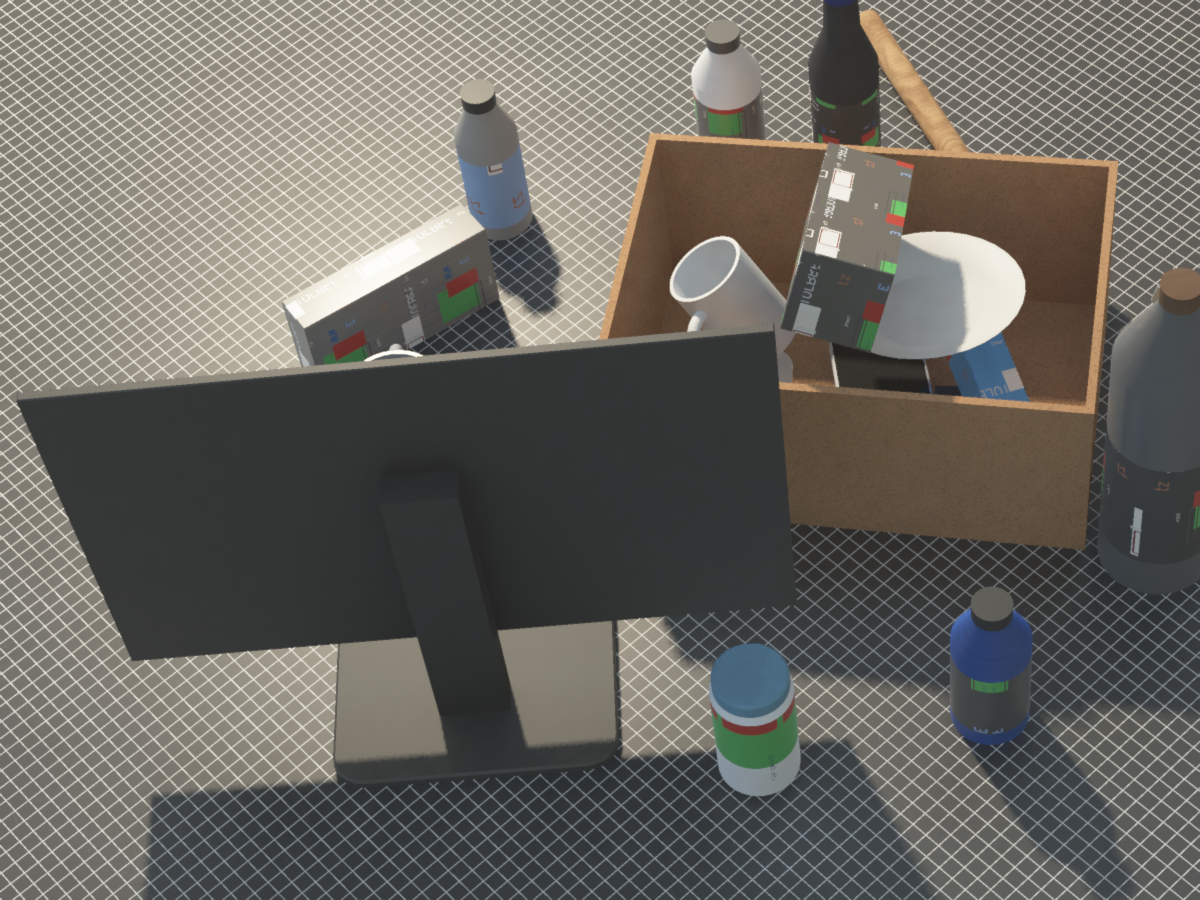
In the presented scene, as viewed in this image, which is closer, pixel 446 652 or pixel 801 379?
pixel 446 652

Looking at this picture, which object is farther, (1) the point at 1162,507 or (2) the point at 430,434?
(1) the point at 1162,507

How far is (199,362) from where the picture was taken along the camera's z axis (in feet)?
7.391

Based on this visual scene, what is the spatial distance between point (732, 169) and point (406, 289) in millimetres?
294

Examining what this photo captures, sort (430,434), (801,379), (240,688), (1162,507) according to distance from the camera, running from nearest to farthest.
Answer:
1. (430,434)
2. (1162,507)
3. (240,688)
4. (801,379)

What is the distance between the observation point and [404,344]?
2.228 m

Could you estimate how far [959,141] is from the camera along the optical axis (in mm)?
2287

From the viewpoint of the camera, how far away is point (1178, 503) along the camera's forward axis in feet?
6.252

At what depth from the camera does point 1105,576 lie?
2012 millimetres

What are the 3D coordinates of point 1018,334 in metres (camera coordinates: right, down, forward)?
(0.352, -0.097, 2.170)

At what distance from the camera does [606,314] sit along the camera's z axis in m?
2.009

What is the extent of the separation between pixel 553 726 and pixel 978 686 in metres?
0.328

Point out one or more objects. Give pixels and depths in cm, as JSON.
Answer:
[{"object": "bottle", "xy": [491, 163], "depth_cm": 223.0}, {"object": "box", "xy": [849, 248], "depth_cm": 192.0}]

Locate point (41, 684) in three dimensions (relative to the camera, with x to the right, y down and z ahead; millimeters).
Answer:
(-445, 187, 2057)

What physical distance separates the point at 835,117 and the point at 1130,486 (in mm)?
477

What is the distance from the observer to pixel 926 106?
2317 millimetres

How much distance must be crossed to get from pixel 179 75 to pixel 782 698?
999 mm

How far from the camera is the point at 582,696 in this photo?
1983 mm
